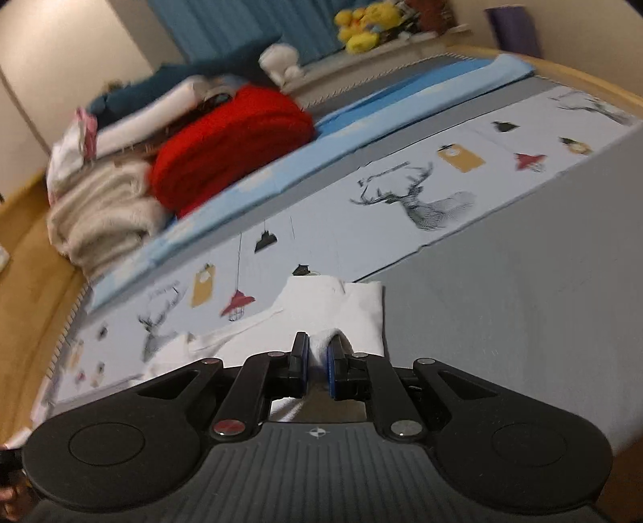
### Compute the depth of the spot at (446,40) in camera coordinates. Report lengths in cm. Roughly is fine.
about 109 centimetres

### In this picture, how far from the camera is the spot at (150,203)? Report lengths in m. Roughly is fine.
about 0.94 metres

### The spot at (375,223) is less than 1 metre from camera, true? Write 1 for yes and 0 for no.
1

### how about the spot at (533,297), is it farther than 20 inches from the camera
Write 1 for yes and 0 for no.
0

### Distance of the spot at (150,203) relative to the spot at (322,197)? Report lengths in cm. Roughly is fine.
about 68 centimetres

